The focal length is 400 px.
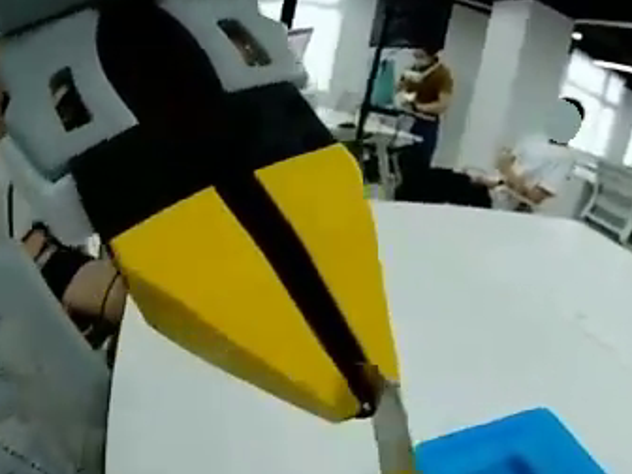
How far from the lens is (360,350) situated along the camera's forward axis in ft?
0.226

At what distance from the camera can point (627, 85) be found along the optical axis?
12.329 ft

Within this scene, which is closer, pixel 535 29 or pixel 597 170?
pixel 597 170

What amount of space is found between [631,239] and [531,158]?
1032mm

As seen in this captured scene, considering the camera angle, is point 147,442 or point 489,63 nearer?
point 147,442

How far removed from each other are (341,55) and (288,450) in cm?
392.0

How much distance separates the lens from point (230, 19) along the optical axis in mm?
96

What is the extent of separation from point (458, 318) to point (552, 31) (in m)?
3.622

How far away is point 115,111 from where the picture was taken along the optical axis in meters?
0.074

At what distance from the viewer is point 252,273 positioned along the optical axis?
66mm

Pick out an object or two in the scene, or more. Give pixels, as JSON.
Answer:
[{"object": "tweezers", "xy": [395, 448]}]

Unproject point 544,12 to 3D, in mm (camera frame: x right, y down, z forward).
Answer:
(1819, -2151, 2722)

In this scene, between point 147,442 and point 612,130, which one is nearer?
point 147,442

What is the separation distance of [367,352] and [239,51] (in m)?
0.083

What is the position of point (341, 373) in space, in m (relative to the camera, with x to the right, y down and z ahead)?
(0.004, 0.024, 0.066)

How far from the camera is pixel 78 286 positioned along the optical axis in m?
0.726

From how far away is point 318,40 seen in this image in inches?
140.31

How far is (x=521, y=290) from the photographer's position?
530 millimetres
